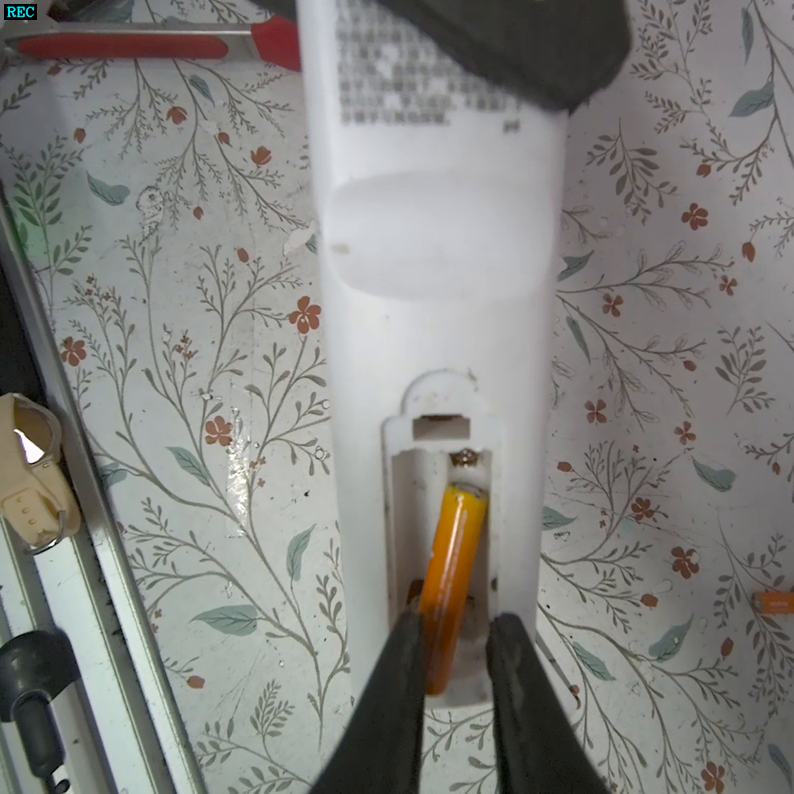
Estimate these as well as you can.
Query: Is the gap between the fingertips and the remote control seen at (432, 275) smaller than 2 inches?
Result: No
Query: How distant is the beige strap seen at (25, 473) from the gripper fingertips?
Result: ~9 inches
